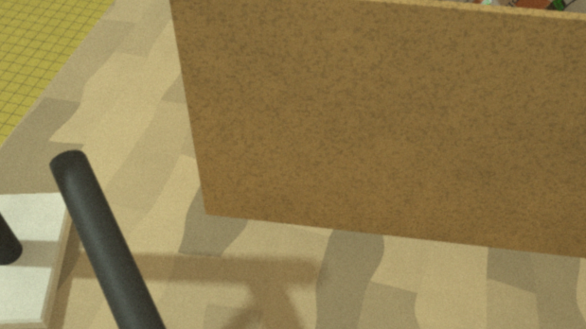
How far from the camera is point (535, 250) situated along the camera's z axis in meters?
0.461

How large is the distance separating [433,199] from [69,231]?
0.295 meters

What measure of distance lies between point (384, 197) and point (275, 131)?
0.339 ft

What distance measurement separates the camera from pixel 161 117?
553mm

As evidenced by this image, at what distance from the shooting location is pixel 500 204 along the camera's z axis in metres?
0.422

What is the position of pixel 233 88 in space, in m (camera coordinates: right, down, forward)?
(-0.038, -0.049, 0.366)

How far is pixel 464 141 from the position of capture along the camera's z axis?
37.7 centimetres

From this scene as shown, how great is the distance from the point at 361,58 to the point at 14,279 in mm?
301

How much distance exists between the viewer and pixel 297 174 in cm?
42.4

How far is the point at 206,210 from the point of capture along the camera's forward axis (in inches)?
18.72

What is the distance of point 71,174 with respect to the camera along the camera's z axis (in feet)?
1.061

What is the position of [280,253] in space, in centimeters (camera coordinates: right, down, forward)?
(-1.0, 7.3, 45.7)

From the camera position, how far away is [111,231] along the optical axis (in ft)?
1.019

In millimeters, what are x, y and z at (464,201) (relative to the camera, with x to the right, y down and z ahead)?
(129, 28, 425)

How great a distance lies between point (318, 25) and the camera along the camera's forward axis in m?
0.322
